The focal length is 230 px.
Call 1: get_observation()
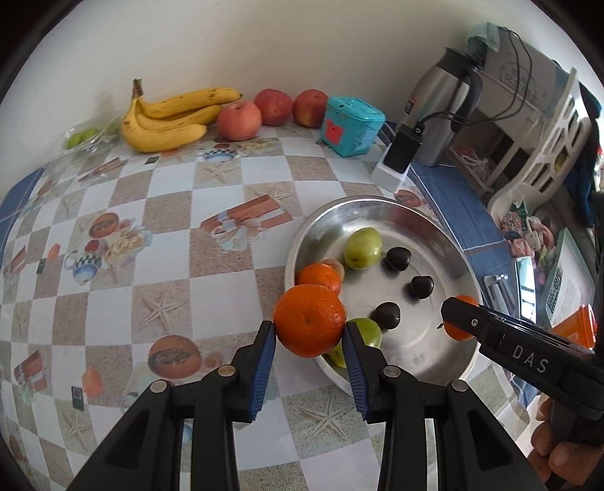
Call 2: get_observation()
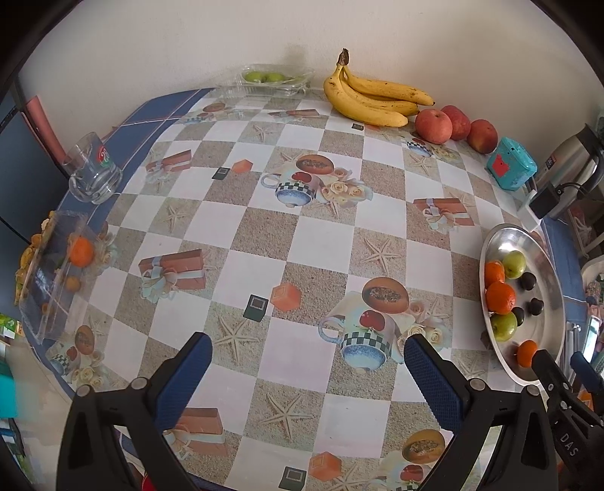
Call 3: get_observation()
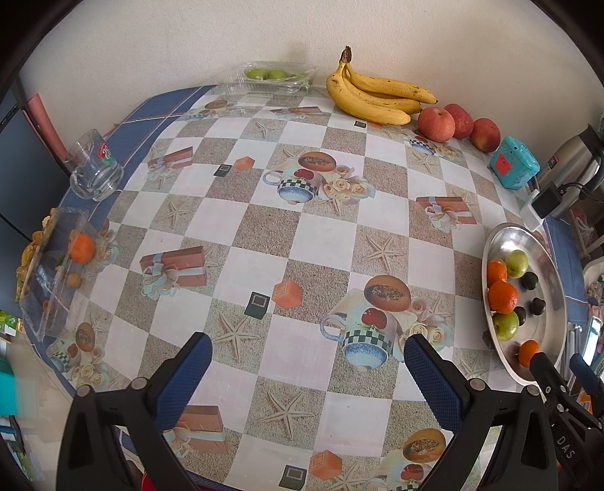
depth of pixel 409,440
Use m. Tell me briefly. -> The depth of pixel 409,440 is 0.16 metres.
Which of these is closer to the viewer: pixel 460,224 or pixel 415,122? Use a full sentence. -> Of pixel 460,224 and pixel 415,122, the camera is closer to pixel 460,224.
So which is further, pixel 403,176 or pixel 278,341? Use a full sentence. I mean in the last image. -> Of pixel 403,176 and pixel 278,341, the more distant from the viewpoint is pixel 403,176.
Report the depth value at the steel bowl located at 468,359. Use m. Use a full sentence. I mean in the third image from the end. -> Judging by eye, the steel bowl located at 468,359 is 0.18 metres from the camera.
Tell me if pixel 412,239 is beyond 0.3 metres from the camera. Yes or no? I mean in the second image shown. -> no
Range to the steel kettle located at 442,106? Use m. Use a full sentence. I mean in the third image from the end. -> The image puts the steel kettle located at 442,106 at a depth of 0.30 metres.
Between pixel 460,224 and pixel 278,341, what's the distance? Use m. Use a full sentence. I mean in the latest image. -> In the real scene, pixel 460,224 and pixel 278,341 are separated by 0.28 metres, point to point.
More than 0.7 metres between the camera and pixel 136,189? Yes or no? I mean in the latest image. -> no
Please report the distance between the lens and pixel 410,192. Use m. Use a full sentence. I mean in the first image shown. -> Judging by eye, pixel 410,192 is 0.34 metres from the camera.
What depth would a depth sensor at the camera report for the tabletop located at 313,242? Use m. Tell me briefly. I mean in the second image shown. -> The depth of the tabletop located at 313,242 is 0.25 metres.
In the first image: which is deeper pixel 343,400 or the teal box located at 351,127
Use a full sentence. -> Ranking pixel 343,400 and the teal box located at 351,127 by depth, the farther comes out as the teal box located at 351,127.
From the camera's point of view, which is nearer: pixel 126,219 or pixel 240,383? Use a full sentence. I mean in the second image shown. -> From the camera's viewpoint, the closer of pixel 126,219 and pixel 240,383 is pixel 240,383.
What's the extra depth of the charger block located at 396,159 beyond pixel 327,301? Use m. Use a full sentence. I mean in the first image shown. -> The distance from the camera to the charger block located at 396,159 minus the distance to pixel 327,301 comes out to 0.18 metres.
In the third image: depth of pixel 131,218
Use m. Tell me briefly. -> The distance from the camera to pixel 131,218 is 0.26 metres.
